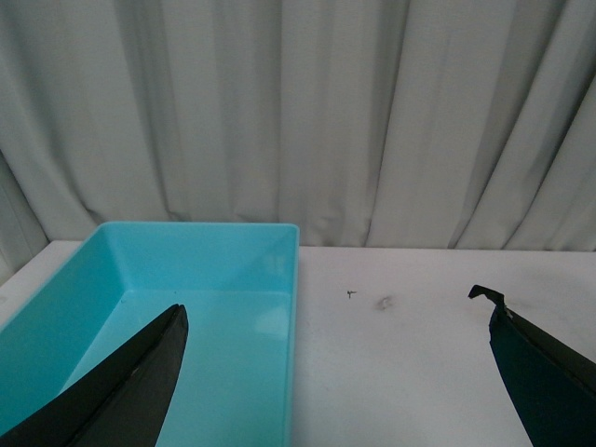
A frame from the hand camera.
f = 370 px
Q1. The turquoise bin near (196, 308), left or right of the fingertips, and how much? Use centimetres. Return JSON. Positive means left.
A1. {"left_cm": 13.5}

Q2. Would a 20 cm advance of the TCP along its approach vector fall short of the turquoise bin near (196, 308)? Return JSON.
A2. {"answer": true}

